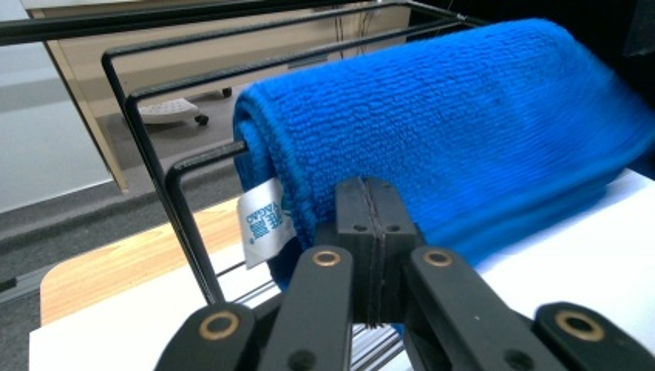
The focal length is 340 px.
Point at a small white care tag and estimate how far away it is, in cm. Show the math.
Location: (263, 221)
Endpoints: (241, 229), (290, 214)
Span in pixels = sqrt((290 - 241)^2 + (229 - 214)^2) = 51 px
True span: about 1.4 cm
Distance from the camera = focal length * true span / span in pixels = 340 * 1.4 / 51 = 9.3 cm
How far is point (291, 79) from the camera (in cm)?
11.4
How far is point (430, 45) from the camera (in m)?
0.139
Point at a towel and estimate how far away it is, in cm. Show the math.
Location: (464, 132)
Endpoints: (422, 40), (473, 263)
Span in pixels = sqrt((473 - 422)^2 + (263 - 40)^2) = 229 px
True span: about 9.2 cm
Distance from the camera = focal length * true span / span in pixels = 340 * 9.2 / 229 = 13.7 cm
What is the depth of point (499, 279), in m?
0.373
